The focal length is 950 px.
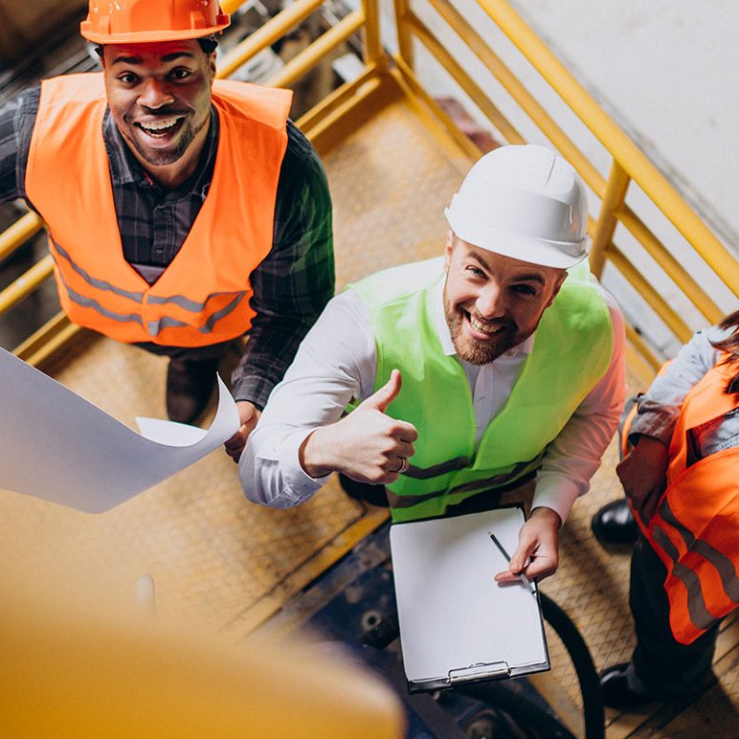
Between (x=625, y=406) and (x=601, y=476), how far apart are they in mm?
238

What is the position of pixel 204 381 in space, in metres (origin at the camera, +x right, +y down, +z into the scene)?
(-0.46, 0.03, 2.69)

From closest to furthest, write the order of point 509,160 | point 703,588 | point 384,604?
point 509,160 < point 703,588 < point 384,604

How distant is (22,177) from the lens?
1995 millimetres

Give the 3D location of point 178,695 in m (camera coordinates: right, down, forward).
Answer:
(-0.11, 0.19, 0.56)

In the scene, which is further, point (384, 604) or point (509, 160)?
point (384, 604)

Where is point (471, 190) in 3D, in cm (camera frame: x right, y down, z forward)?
(18, -31, 167)

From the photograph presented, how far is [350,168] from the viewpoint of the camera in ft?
10.1

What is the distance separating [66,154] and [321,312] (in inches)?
25.2

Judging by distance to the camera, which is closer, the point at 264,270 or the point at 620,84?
the point at 264,270

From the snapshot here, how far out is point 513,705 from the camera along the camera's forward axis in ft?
6.38

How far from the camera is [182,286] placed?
2089mm

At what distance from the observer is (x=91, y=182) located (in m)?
1.96

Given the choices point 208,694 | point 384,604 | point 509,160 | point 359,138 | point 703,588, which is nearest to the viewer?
point 208,694

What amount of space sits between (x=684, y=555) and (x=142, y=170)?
4.61 feet

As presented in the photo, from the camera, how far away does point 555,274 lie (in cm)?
170

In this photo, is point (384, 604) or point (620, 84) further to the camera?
point (620, 84)

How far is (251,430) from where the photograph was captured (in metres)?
2.03

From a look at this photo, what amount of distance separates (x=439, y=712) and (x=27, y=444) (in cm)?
116

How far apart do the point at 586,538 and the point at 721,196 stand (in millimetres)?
2014

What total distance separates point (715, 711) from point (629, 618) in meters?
0.31

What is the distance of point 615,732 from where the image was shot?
238 cm

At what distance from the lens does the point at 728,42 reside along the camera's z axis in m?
4.16
